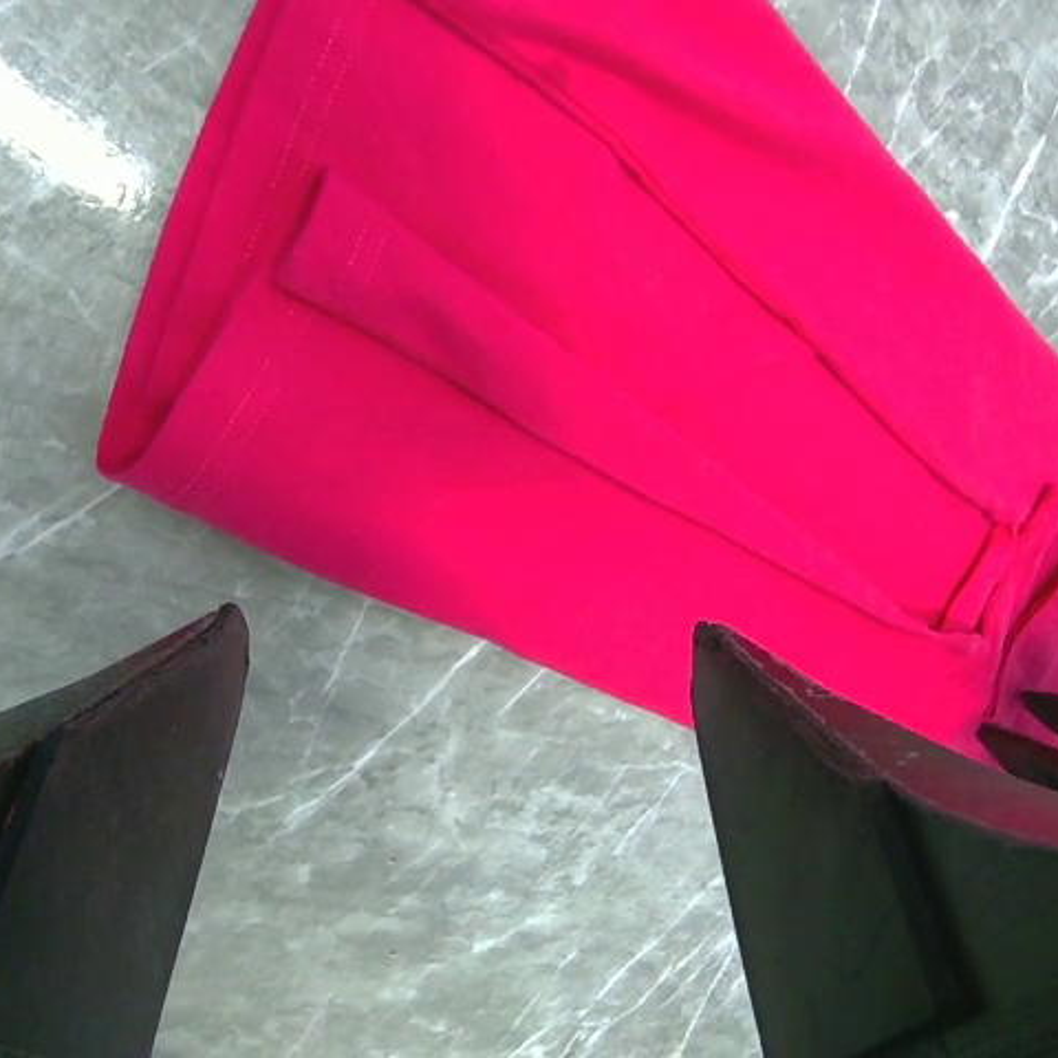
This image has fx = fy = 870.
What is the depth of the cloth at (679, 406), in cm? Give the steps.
Actual size ≈ 23.7 cm
Edge pixels: (571, 674), (818, 66)
Size in the image = √((818 − 571)² + (674 − 66)²) = 656 px
Depth = focal length × actual size ÷ size in the image = 870 × 23.7 ÷ 656 = 31.4 cm
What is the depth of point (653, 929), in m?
0.415
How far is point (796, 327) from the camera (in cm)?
34.3
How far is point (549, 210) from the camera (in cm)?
27.9
